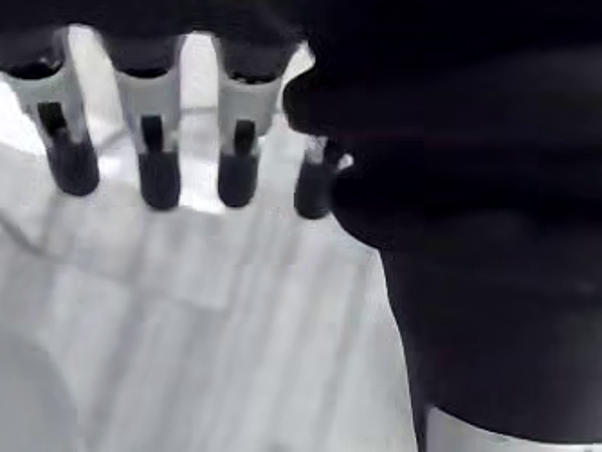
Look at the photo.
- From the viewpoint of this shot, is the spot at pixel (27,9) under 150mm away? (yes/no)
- yes
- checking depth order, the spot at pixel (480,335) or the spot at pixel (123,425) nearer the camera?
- the spot at pixel (480,335)
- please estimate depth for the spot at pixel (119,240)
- 564mm
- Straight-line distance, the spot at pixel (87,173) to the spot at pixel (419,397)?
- 119mm
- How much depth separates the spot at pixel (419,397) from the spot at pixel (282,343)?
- 504mm
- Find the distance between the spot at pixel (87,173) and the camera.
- 164mm
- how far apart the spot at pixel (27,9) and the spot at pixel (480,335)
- 74mm
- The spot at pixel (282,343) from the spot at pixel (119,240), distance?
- 212mm
